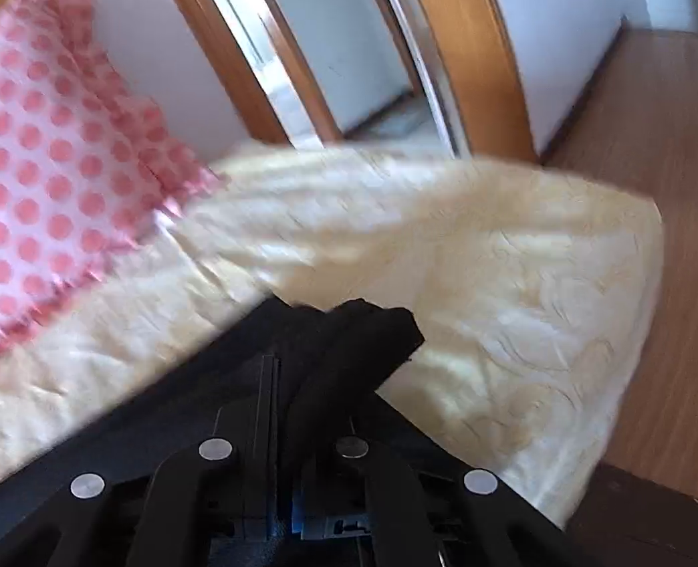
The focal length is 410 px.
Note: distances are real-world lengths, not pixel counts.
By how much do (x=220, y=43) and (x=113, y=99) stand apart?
0.242 m

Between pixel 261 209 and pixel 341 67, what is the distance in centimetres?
223.2

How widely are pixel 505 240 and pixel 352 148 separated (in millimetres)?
203

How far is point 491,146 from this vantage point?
1.442m

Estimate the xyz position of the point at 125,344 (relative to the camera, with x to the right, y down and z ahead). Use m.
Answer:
(-0.165, 0.047, 0.274)

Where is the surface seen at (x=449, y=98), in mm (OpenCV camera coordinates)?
(390, -665, 1382)

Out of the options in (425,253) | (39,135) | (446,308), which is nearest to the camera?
(446,308)

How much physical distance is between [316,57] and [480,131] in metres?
1.198

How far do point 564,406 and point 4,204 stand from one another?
497mm

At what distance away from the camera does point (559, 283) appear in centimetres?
17.8

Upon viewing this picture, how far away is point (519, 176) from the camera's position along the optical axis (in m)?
0.243

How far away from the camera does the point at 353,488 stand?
0.237ft

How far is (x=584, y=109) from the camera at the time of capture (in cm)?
163.4

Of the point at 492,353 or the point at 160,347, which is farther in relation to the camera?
the point at 160,347

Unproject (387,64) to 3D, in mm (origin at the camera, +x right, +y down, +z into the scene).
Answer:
(290, -1394, 2393)

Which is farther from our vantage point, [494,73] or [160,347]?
[494,73]

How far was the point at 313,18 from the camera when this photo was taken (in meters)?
2.005

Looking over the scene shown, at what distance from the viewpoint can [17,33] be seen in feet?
0.977

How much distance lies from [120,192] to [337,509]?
1.447ft

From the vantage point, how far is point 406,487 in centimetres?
6.8

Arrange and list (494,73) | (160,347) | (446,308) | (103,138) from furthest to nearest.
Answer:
(494,73) → (103,138) → (160,347) → (446,308)

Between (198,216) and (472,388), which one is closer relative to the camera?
(472,388)

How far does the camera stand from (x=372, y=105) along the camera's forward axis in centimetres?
244.2
